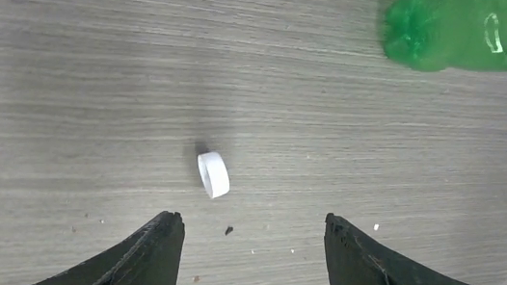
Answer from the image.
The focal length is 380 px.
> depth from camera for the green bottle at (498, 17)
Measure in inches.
8 in
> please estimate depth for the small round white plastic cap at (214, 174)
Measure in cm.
25 cm
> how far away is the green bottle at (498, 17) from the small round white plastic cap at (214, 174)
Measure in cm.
18 cm
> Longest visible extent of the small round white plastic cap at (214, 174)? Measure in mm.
30 mm
